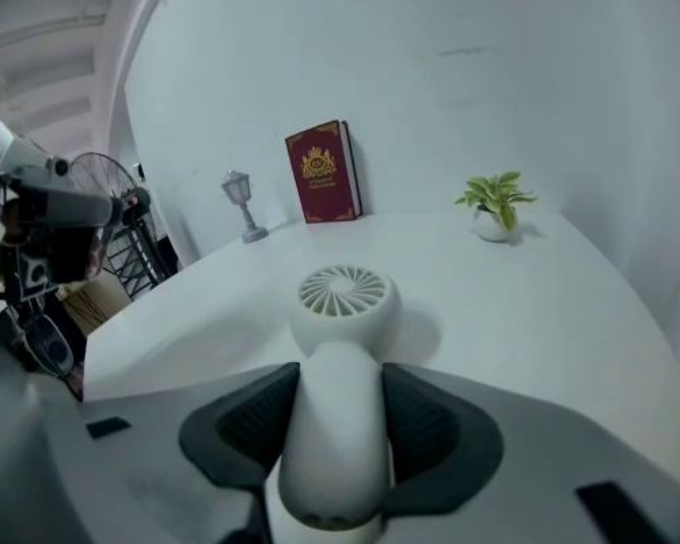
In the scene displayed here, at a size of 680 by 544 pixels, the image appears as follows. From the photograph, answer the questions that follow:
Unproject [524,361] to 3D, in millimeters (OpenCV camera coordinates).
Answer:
(125, 63, 106)

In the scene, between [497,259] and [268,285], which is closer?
[497,259]

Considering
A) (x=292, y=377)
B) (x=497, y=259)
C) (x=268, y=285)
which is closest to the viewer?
(x=292, y=377)

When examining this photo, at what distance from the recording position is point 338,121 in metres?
0.354

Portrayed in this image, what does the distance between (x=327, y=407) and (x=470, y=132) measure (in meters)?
0.434

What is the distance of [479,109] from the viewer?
0.250 metres

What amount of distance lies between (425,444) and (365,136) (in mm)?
474

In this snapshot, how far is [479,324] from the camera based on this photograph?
0.476 ft

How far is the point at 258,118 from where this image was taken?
0.471 metres

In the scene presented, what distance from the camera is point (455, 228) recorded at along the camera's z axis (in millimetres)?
303

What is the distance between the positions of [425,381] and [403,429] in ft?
0.081

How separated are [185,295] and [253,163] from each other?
45.1cm

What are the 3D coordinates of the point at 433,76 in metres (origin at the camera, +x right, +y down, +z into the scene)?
(0.166, -0.345, 0.255)

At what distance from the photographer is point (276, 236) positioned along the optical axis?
1.621 feet

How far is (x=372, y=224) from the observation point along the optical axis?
1.336ft

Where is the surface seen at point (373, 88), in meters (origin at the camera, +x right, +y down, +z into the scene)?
(0.065, -0.361, 0.316)

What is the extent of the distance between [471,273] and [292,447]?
22.1 centimetres

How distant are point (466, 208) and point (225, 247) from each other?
0.600 metres

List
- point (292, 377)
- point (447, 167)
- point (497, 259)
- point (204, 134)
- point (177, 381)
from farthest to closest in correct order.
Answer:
point (204, 134), point (447, 167), point (497, 259), point (177, 381), point (292, 377)

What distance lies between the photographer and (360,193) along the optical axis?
17.92 inches

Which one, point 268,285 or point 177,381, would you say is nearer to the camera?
point 177,381

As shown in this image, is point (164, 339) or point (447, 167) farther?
point (447, 167)

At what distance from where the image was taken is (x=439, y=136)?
1.022ft
